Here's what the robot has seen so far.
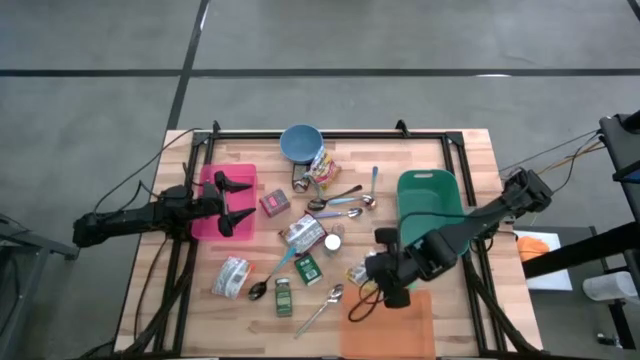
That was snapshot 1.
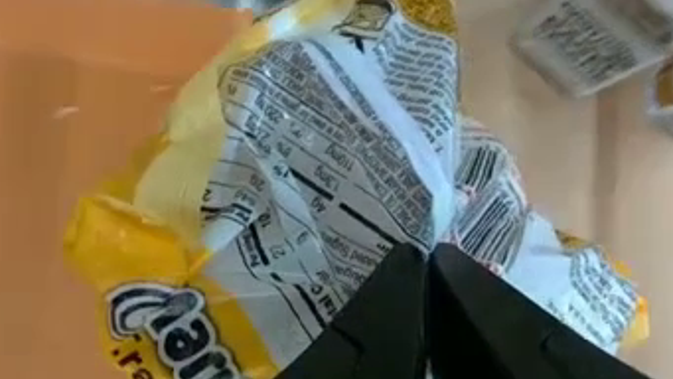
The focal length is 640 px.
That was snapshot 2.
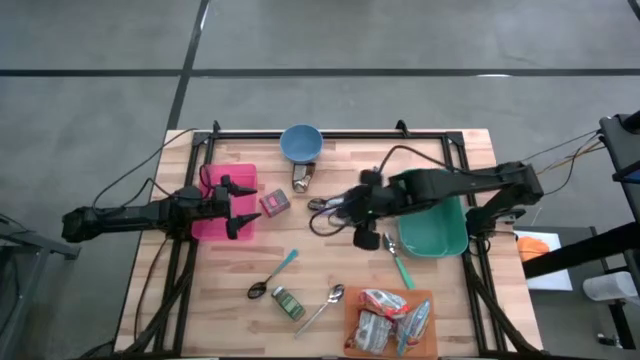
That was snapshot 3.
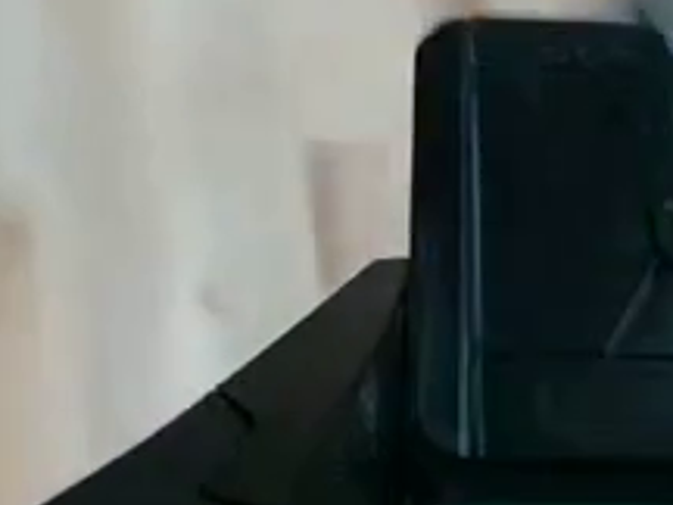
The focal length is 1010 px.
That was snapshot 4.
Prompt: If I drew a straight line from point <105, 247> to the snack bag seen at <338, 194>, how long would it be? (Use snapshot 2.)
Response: roughly 4.4 cm

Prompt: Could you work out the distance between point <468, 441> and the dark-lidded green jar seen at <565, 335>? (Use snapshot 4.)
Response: roughly 1.2 cm

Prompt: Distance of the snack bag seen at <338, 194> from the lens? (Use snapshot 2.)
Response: roughly 10.6 cm

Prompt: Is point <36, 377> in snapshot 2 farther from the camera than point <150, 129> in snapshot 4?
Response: no

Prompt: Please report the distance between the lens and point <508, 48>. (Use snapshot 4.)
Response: roughly 9.9 cm

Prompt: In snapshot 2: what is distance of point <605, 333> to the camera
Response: roughly 11.5 cm

